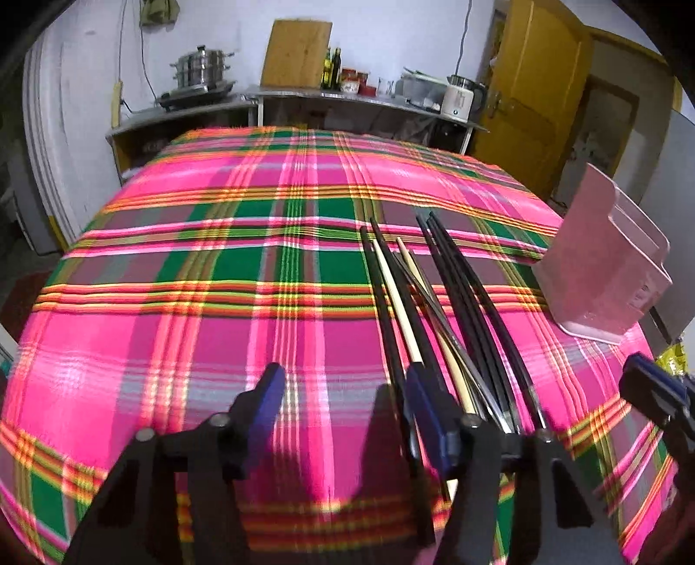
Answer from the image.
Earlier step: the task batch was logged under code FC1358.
Prompt: need distance the spot at pixel column 243, row 200 to the plaid tablecloth seen at column 216, row 270
Use inches. A rough figure will do. Leave out the unit.
Response: 4

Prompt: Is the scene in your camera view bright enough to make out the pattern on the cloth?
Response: Yes, it's bright enough.

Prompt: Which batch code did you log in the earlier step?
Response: FC1358

Prompt: please estimate depth for the spot at pixel column 243, row 200
Use inches. A rough figure will do. Leave out the unit.
Response: 9

Prompt: depth of the spot at pixel column 418, row 308
Use inches. A rough figure will do. Leave out the unit.
Response: 7

Prompt: Guess how far the plaid tablecloth seen at column 216, row 270 is from the lens. Use inches. A rough figure will do. Leave out the unit.
Response: 7

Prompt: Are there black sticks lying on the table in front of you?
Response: Yes, several black sticks.

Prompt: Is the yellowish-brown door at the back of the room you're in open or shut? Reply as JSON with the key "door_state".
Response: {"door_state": "open"}

